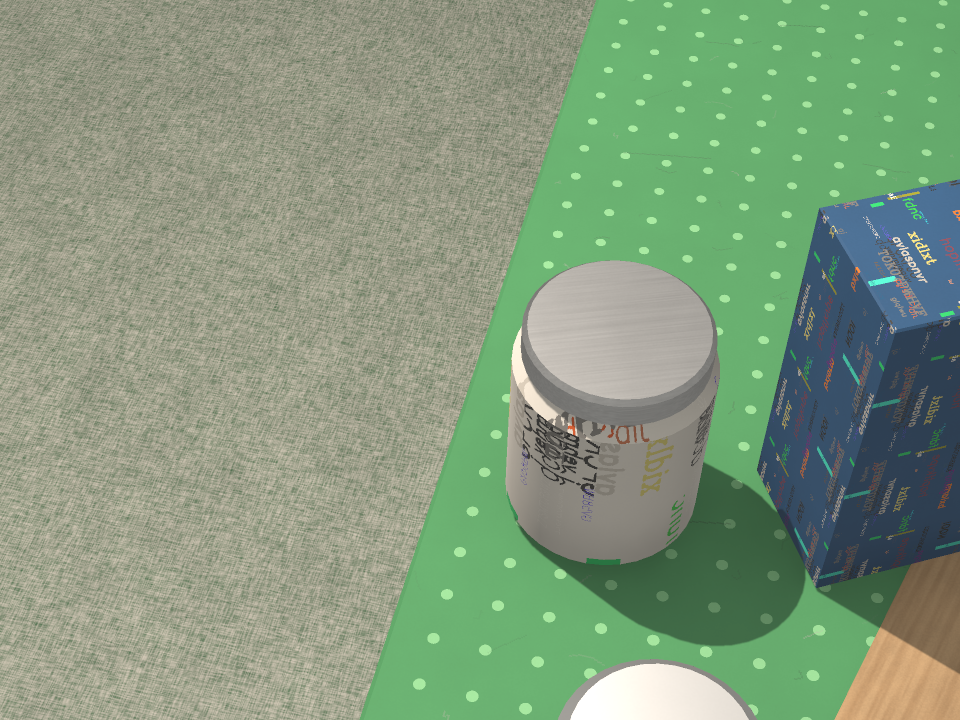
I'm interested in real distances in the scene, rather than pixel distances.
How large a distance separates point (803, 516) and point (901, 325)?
0.138 m

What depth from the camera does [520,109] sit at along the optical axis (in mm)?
2190

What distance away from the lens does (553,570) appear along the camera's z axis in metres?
0.693

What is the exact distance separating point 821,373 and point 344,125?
5.207 ft

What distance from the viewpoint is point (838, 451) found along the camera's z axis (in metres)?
0.636

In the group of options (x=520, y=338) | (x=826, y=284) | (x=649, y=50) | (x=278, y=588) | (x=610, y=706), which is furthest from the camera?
(x=278, y=588)

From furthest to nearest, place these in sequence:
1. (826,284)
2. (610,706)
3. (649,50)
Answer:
1. (649,50)
2. (826,284)
3. (610,706)

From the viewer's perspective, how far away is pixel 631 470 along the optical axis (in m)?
0.640

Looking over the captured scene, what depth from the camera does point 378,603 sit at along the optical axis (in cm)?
169.8

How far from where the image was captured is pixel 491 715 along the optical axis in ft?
2.131

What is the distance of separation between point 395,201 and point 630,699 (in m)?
1.593

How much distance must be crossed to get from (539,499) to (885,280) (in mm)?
169

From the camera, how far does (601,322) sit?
0.640m

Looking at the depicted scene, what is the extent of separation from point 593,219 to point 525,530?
19.4 cm

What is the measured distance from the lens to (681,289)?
0.651 meters

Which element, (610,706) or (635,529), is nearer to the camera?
(610,706)

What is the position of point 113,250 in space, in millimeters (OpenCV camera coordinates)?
(-438, -131, 2012)

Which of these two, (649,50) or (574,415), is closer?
(574,415)

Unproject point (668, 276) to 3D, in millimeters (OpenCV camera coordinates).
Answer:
(73, -33, 656)

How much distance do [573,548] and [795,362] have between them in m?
0.117

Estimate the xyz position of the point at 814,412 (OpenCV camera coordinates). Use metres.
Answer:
(0.129, 0.020, 0.651)

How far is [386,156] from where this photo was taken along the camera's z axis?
212.7cm

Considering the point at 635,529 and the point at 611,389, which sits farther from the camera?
the point at 635,529
